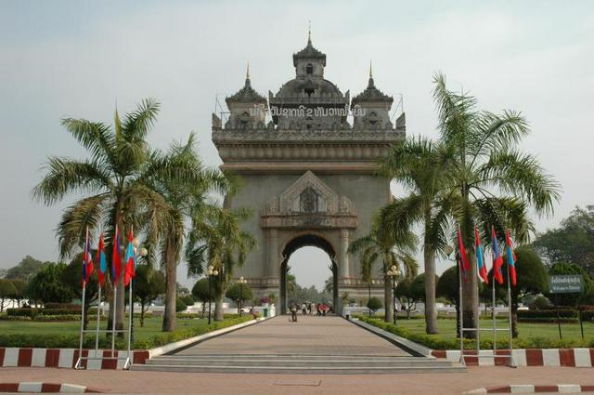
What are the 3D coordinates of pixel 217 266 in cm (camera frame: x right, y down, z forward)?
(-341, 295, 2862)

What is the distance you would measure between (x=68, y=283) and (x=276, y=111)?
104 ft

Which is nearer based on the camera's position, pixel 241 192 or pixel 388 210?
pixel 388 210

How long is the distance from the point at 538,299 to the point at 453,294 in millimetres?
19123

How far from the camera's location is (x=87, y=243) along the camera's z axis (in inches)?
631

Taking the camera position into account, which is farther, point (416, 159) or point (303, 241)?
point (303, 241)

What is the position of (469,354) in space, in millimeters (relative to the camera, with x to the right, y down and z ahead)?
(3984, 3629, 15406)

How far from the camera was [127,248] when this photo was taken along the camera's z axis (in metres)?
16.4

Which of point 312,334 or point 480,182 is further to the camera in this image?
point 312,334

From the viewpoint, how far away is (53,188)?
56.0 feet

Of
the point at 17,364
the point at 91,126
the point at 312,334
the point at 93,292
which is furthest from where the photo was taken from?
the point at 93,292

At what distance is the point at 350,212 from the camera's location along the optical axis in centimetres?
5194

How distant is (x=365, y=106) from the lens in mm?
58156

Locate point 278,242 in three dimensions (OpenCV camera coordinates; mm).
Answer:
(-1402, 3450, 51562)

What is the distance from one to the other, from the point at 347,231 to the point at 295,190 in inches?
201

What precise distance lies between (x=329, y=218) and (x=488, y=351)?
118 feet

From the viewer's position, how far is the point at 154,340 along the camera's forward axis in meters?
16.3

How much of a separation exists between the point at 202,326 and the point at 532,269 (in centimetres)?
1296

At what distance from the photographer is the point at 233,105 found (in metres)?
58.5

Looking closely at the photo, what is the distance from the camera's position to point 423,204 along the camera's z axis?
18.8 metres

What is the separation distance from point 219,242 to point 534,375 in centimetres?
1414

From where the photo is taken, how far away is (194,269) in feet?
100

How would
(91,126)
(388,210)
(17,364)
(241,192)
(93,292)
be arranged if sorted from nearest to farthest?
(17,364) < (91,126) < (388,210) < (93,292) < (241,192)
